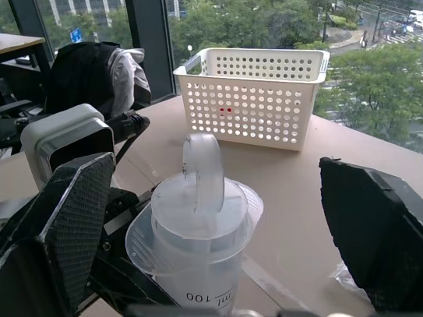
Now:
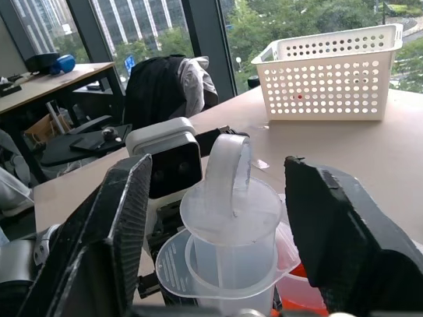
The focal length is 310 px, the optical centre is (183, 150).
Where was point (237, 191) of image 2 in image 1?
moved
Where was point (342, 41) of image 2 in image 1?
[272, 60]
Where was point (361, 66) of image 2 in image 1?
[284, 94]
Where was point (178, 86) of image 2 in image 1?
[107, 78]
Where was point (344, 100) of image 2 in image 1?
[266, 126]
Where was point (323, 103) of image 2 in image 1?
[245, 126]
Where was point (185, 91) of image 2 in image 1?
[113, 85]
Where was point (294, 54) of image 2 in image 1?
[224, 65]
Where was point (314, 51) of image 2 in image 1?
[244, 66]
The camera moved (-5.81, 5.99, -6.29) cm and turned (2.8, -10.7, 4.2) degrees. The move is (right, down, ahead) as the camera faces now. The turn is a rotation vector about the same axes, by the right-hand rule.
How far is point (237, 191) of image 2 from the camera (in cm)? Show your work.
Same point in image 1: it moved, so can't triangulate
Depth by eye ≈ 12.9 cm
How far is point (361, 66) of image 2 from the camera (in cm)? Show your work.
Same point in image 1: (284, 94)
Lens distortion: small
Without the rotation = (284, 94) rotated by (-2.8, 10.7, -4.2) degrees = (347, 96)
Disparity in y = 96 - 66 = 30 px
Pixels from centre = 96 - 150 = -54 px
Depth = (focal length * move down - pixels from centre * move ahead) / disparity = (310 * 5.99 - (-54) * (-6.29)) / 30 = (1856.9 - 339.66) / 30 = 1517.24 / 30 = 50.6 cm
